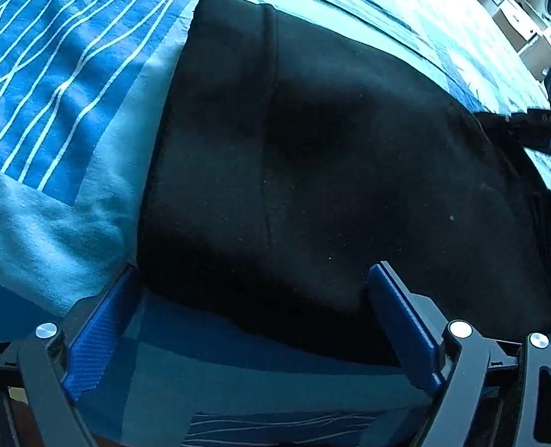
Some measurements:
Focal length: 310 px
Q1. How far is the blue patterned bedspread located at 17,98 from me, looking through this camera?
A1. 9.9 centimeters

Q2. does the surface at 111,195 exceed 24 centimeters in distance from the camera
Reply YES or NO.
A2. NO

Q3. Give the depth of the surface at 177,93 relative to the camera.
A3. 11.0 centimeters

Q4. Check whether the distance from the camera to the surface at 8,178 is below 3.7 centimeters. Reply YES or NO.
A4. NO

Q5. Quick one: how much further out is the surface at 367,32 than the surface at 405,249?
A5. 11.6 centimeters

